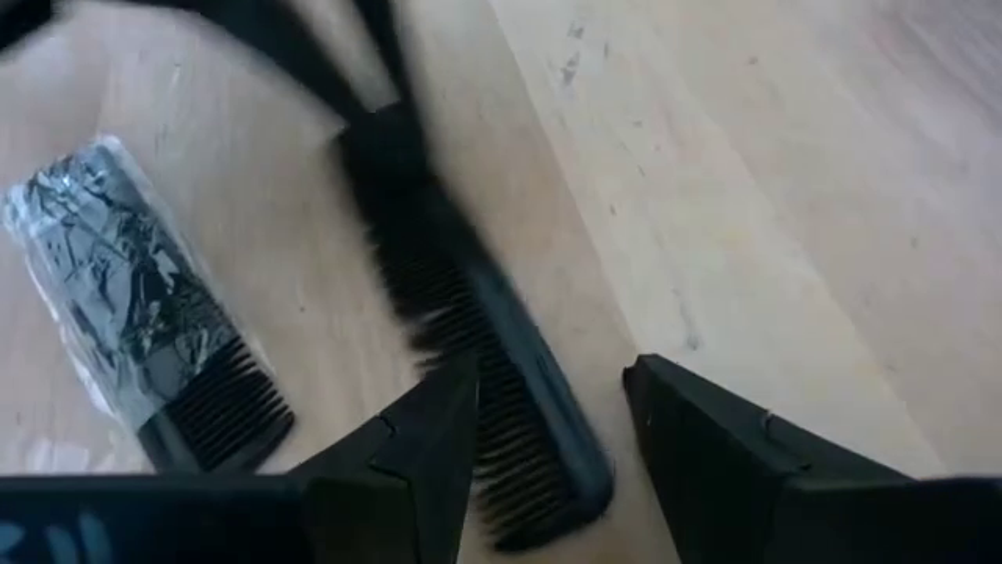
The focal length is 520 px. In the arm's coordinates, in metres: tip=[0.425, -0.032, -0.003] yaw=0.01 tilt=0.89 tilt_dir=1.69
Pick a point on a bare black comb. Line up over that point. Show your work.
Bare black comb: pixel (511, 364)
Where the gripper would land: (549, 375)
Offset right in the picture ≈ -0.007 m
Offset up in the picture ≈ 0.000 m
Picture right, in the arm's axes = (cos(yaw), sin(yaw)) = (cos(0.01), sin(0.01)) = (1.000, 0.010)
Picture up, in the arm's axes = (-sin(yaw), cos(yaw)) = (-0.010, 1.000)
Move = offset right * picture right + offset up * picture up = -0.007 * (1.000, 0.010) + 0.000 * (-0.010, 1.000) = (-0.007, 0.000) m
Goal = tip + move = (0.425, -0.032) + (-0.007, 0.000) = (0.418, -0.032) m
Length of the move = sqrt((-0.007)^2 + 0.000^2) = 0.007 m
Lined up to begin with (within 0.02 m)? 0.007 < 0.02, so yes
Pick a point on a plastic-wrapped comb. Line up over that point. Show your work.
Plastic-wrapped comb: pixel (149, 320)
Where the gripper would land: (549, 375)
Offset right in the picture ≈ -0.087 m
Offset up in the picture ≈ 0.012 m
Picture right, in the arm's axes = (cos(yaw), sin(yaw)) = (cos(0.01), sin(0.01)) = (1.000, 0.010)
Picture up, in the arm's axes = (-sin(yaw), cos(yaw)) = (-0.010, 1.000)
Move = offset right * picture right + offset up * picture up = -0.087 * (1.000, 0.010) + 0.012 * (-0.010, 1.000) = (-0.087, 0.011) m
Goal = tip + move = (0.425, -0.032) + (-0.087, 0.011) = (0.338, -0.021) m
Length of the move = sqrt((-0.087)^2 + 0.011^2) = 0.088 m
Lined up to begin with (within 0.02 m)? 0.088 >= 0.02, so no
